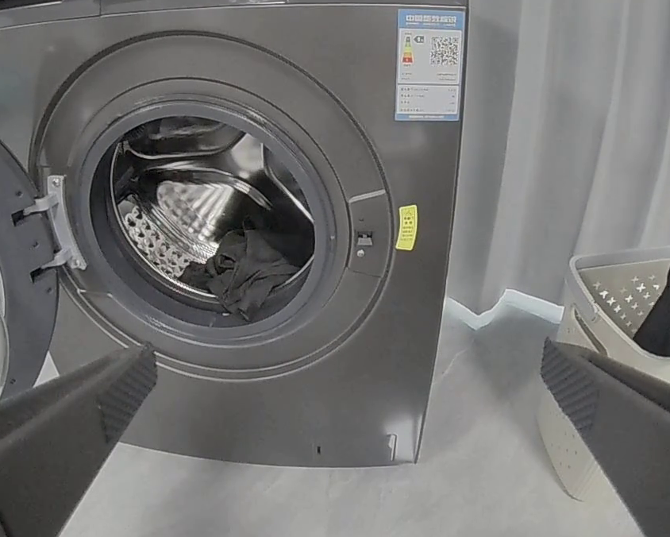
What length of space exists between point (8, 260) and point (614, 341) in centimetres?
75.1

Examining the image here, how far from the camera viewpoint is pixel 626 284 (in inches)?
25.81

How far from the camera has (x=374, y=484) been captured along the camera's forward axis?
708 mm

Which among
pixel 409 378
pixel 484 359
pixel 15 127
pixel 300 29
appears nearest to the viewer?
pixel 300 29

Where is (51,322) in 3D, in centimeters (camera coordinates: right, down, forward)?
(-36.5, 8.9, 48.8)

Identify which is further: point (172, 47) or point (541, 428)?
point (541, 428)

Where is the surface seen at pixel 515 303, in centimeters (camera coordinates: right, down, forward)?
(49.0, 11.2, 109.9)

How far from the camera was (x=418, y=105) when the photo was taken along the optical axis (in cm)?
38.0

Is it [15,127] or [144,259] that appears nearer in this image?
[15,127]

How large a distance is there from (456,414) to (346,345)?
0.402m

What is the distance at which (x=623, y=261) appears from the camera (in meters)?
0.635

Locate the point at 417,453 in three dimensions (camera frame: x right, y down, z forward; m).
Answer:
(0.137, 0.323, 0.705)

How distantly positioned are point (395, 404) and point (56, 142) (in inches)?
22.91

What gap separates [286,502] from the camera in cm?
68.2

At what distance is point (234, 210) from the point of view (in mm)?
781

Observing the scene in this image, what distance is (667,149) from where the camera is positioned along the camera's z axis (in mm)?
779

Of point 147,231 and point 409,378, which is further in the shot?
point 147,231

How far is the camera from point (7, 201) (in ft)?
1.281

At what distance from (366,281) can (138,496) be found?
56.2cm

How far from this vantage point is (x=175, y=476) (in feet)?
2.318

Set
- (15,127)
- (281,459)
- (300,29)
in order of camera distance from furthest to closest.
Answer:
(281,459) → (15,127) → (300,29)

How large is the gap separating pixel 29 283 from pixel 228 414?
0.347 m

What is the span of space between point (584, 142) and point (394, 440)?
0.729 meters
